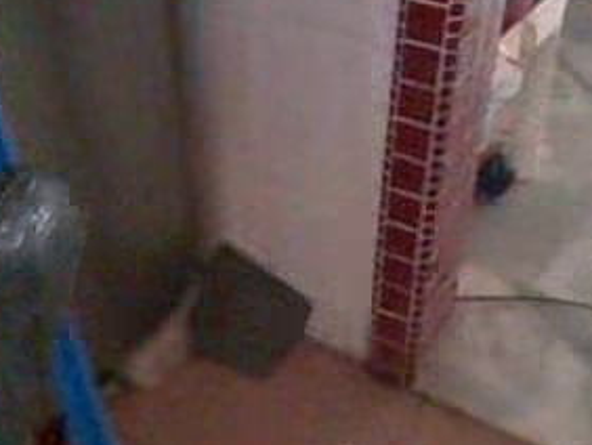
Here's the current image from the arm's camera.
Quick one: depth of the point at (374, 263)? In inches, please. about 44.0 inches
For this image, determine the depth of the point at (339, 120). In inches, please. about 40.9 inches
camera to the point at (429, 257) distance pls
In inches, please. about 42.4 inches
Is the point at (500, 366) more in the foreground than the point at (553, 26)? yes
